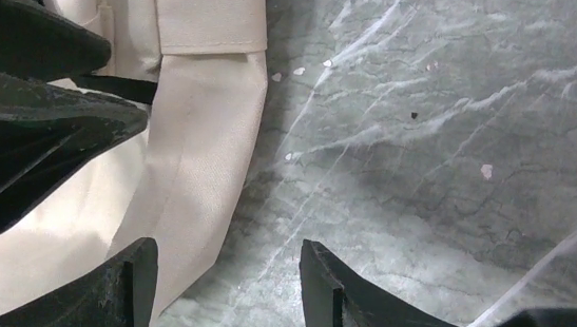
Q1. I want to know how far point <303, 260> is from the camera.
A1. around 13.8 cm

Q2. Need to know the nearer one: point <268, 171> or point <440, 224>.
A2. point <440, 224>

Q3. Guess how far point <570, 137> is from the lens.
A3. around 15.7 cm

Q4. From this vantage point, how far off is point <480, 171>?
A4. around 16.9 cm

